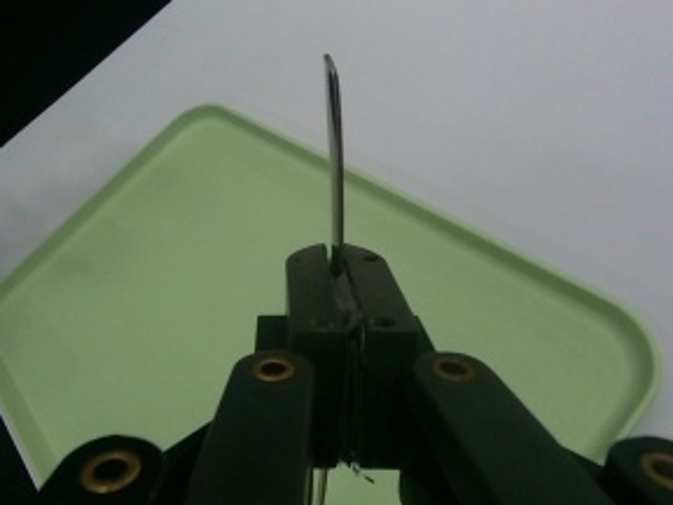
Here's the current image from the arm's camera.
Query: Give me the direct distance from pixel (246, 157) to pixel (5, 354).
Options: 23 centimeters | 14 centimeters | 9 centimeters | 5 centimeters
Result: 23 centimeters
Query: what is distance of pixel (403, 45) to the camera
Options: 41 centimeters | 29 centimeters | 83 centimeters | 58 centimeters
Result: 41 centimeters
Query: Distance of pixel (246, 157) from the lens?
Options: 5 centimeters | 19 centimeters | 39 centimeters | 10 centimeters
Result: 39 centimeters
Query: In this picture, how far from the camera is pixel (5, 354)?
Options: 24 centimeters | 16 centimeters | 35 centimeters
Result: 35 centimeters
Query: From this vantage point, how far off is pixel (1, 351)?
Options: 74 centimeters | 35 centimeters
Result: 35 centimeters
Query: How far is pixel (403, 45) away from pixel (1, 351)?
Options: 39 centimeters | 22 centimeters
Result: 39 centimeters
